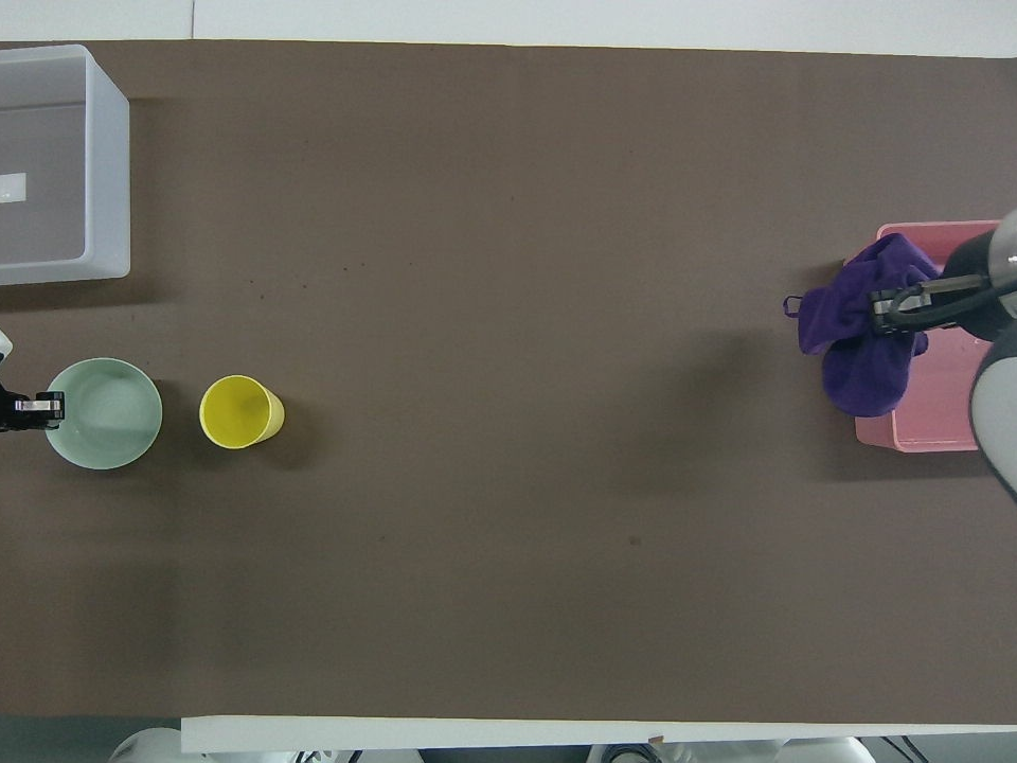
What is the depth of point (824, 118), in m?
0.879
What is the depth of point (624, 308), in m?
0.855
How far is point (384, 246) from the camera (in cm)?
87.0
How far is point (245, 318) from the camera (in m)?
0.853
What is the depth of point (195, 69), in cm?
87.8
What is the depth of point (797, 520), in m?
0.840
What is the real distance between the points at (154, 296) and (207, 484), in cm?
23.1
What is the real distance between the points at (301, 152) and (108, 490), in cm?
45.9
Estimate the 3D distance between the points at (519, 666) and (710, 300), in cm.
48.1
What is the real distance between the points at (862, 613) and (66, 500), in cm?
93.2
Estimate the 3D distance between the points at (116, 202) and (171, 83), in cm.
16.9
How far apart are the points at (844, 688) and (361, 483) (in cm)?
59.9
